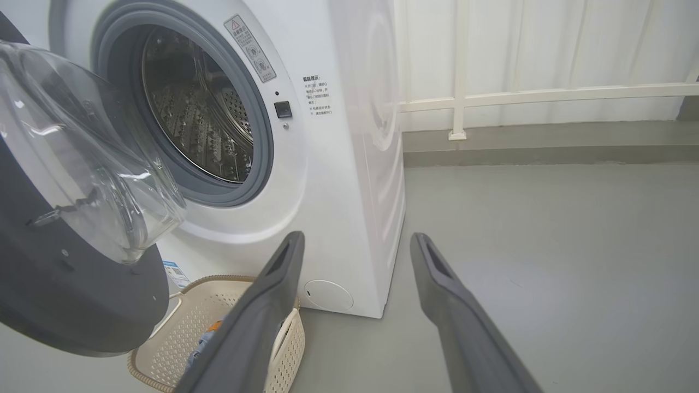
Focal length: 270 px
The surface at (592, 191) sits 84.3 cm from the camera.
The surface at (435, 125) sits 127.3 cm from the camera.
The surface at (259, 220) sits 52.1 cm from the camera.
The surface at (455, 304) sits 7.2 cm from the camera.
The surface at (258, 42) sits 33.1 cm from the camera.
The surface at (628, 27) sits 85.5 cm from the camera.
